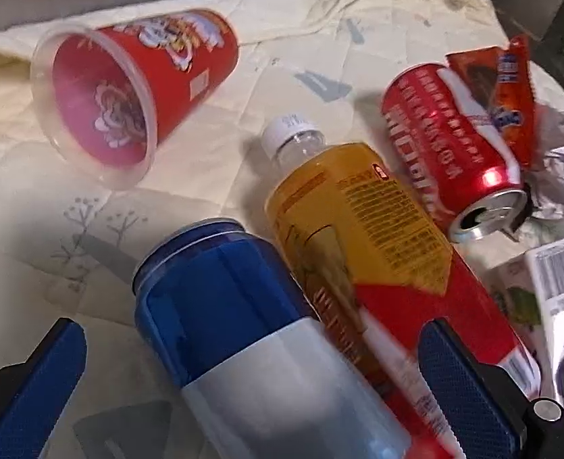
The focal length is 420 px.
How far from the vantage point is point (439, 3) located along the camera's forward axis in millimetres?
490

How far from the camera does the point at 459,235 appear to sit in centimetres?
24.4

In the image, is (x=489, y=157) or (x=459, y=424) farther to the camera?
(x=489, y=157)

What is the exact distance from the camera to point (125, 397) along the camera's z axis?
158 millimetres

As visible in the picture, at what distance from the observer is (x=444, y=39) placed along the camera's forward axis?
1.417ft

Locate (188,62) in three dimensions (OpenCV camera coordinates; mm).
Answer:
(-48, -87, 201)

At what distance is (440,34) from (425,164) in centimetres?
29.4

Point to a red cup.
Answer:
[134,92]

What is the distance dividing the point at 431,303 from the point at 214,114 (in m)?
0.19

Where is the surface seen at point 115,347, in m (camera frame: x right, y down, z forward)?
(-0.073, 0.053, 0.170)

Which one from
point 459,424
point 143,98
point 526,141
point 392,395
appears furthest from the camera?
point 526,141

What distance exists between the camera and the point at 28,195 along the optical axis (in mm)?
198

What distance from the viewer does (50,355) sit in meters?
0.09

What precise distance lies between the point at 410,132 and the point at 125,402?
22.1cm

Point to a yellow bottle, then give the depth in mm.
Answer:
[356,228], 163 mm

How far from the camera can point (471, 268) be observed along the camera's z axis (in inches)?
9.63

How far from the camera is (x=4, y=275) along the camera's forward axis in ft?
0.56

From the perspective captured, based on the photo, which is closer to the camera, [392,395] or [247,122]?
[392,395]

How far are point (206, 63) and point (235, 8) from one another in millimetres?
144
